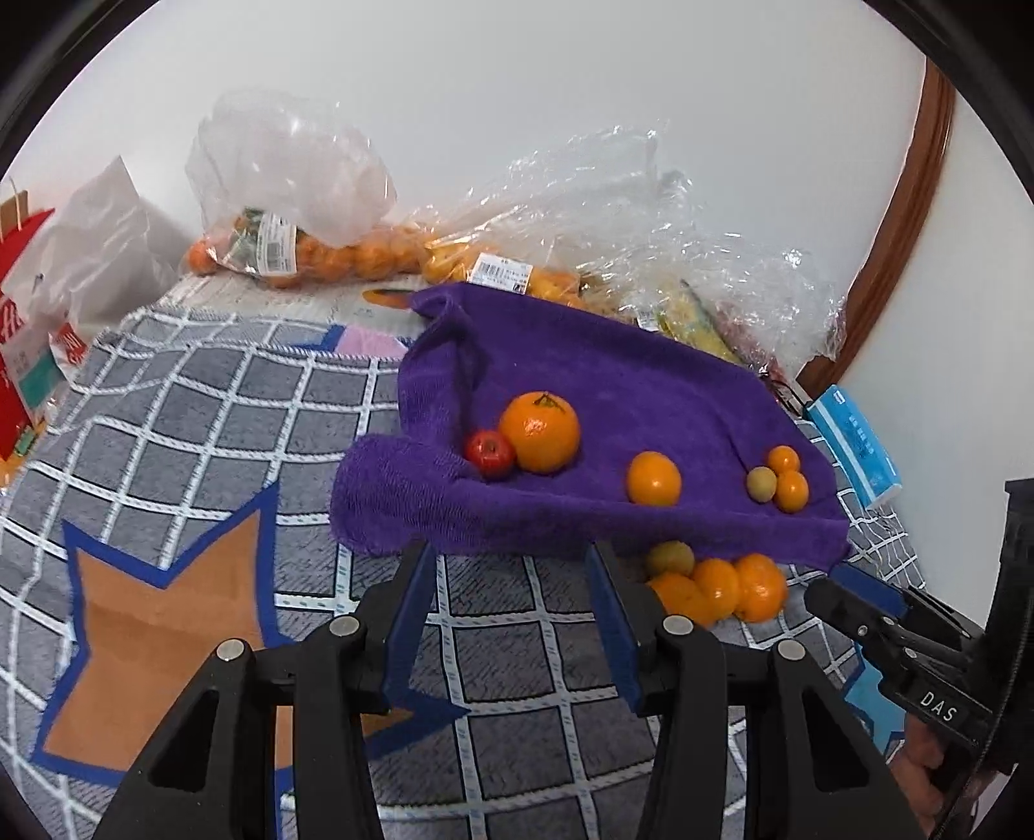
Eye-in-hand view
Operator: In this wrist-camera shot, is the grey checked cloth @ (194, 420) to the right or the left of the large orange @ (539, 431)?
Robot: left
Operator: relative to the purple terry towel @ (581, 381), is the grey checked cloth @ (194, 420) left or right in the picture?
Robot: left
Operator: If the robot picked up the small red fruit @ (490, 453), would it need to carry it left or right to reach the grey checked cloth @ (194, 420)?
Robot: left
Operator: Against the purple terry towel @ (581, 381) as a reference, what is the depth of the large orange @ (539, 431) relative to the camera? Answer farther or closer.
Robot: closer
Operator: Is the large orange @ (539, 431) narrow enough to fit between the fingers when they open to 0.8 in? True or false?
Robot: false
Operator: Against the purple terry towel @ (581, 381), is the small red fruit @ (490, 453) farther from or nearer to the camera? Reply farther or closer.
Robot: closer
